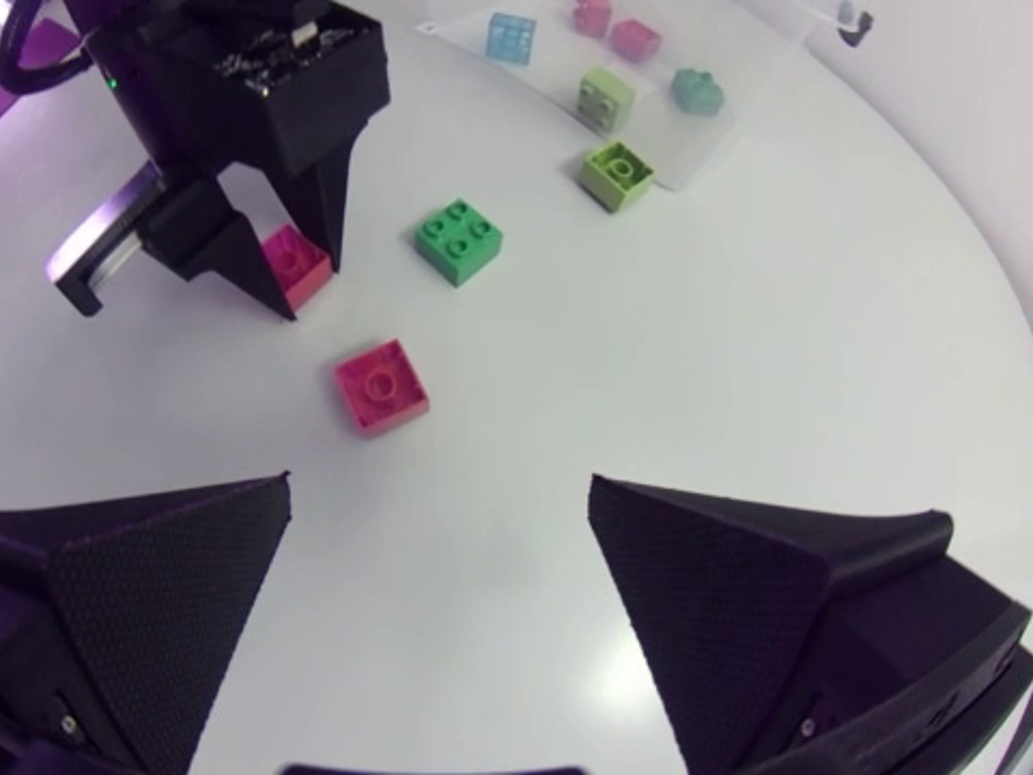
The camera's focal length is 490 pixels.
Operator: Could a parallel gripper set to 0.08 m close around the loose red brick located at column 379, row 386?
Robot: Yes
Operator: How far does the green brick located at column 459, row 237 lie from the point of view of this shot?
Robot: Roughly 0.235 m
Operator: Measure the loose red brick located at column 379, row 386 to the green brick located at column 459, row 237, straight line.
Robot: Roughly 0.083 m
Operator: The green brick located at column 459, row 237 — how wide is it in reality?
Robot: Roughly 0.037 m
